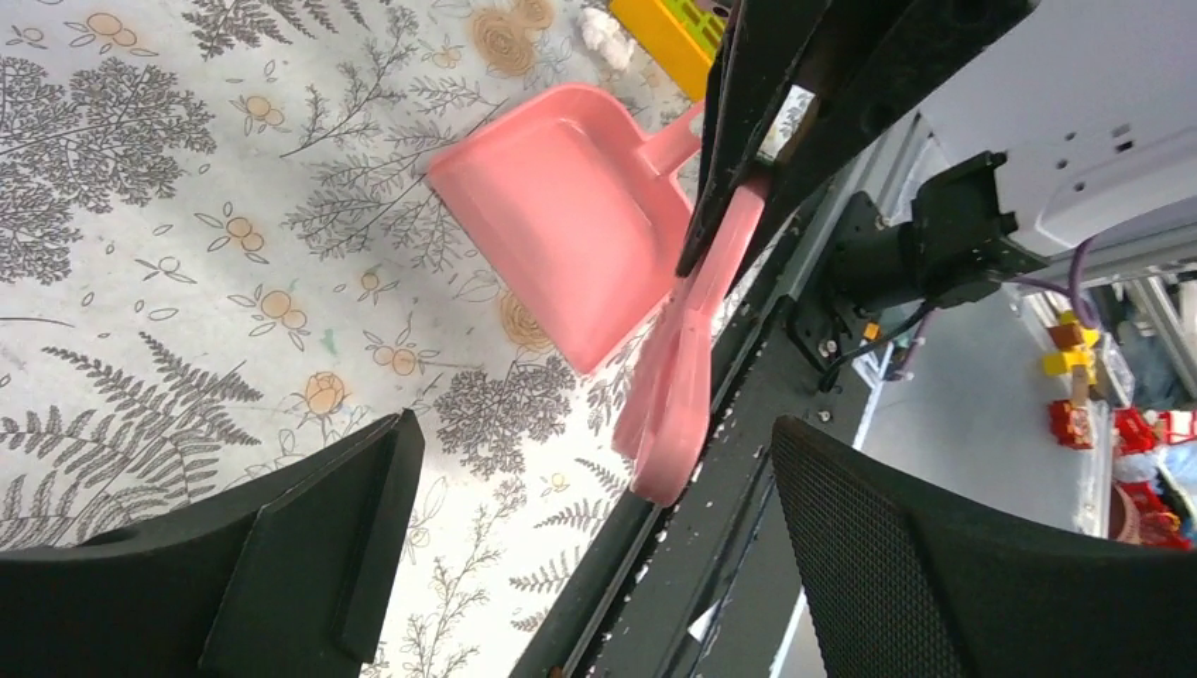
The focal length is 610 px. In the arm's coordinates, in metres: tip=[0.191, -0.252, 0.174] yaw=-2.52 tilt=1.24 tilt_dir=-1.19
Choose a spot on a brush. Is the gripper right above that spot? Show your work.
Brush: at (685, 382)
Going straight down, the gripper lands at: (396, 472)
Offset right in the picture: about 0.014 m
Offset up in the picture: about 0.008 m
Picture right, in the arm's axes = (cos(yaw), sin(yaw)) = (cos(-2.52), sin(-2.52)) = (-0.813, -0.582)
Picture up, in the arm's axes = (-sin(yaw), cos(yaw)) = (0.582, -0.813)
Move = offset right * picture right + offset up * picture up = 0.014 * (-0.813, -0.582) + 0.008 * (0.582, -0.813) = (-0.007, -0.015) m
New position = tip + move = (0.191, -0.252) + (-0.007, -0.015) = (0.184, -0.267) m
Distance to move = sqrt((-0.007)^2 + (-0.015)^2) = 0.017 m
Lined up (within 0.02 m)? 0.017 < 0.02, so yes
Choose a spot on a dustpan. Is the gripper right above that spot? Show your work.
Dustpan: at (563, 240)
Going straight down, the gripper lands at: (396, 472)
Offset right in the picture: about 0.085 m
Offset up in the picture: about 0.139 m
Picture right, in the arm's axes = (cos(yaw), sin(yaw)) = (cos(-2.52), sin(-2.52)) = (-0.813, -0.582)
Picture up, in the arm's axes = (-sin(yaw), cos(yaw)) = (0.582, -0.813)
Move = offset right * picture right + offset up * picture up = 0.085 * (-0.813, -0.582) + 0.139 * (0.582, -0.813) = (0.012, -0.162) m
New position = tip + move = (0.191, -0.252) + (0.012, -0.162) = (0.203, -0.414) m
Distance to move = sqrt(0.012^2 + (-0.162)^2) = 0.162 m
Lined up (within 0.02 m)? 0.162 >= 0.02, so no
